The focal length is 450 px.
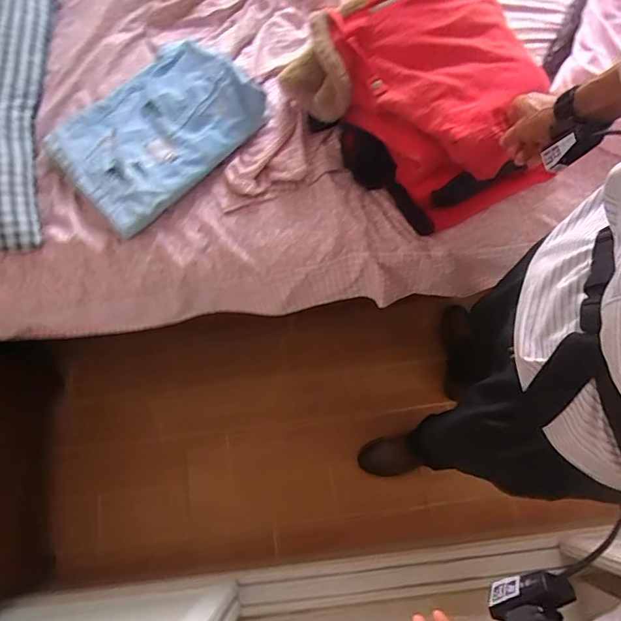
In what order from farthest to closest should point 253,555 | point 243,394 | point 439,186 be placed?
point 243,394 → point 253,555 → point 439,186

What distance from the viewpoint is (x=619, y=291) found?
10.93 inches

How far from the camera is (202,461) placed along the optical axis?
121.0cm

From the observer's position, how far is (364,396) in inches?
49.27

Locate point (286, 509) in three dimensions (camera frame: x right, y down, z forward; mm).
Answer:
(-62, 505, 1144)

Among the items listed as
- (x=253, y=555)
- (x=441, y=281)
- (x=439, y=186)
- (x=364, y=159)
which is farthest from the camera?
(x=253, y=555)

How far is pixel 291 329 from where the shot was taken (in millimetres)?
1326

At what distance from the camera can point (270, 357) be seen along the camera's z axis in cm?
131.1

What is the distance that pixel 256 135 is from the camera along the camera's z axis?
2.707 ft

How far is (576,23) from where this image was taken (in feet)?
2.801

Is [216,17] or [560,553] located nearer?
[216,17]

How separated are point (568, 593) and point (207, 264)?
0.655m

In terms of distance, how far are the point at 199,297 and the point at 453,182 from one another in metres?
0.497

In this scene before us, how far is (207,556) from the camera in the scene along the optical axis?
1124mm

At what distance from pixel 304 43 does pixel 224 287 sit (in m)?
0.526

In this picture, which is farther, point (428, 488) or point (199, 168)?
point (428, 488)

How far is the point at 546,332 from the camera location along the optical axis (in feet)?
1.298

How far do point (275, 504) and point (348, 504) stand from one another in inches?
7.45

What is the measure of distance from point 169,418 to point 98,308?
0.493m

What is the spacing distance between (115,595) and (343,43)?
1.174m

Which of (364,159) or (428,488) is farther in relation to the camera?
(428,488)

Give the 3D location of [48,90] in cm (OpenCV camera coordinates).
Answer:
(-48.8, -40.9, 83.8)

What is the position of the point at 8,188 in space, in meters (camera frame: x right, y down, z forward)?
(-0.499, -0.201, 0.744)
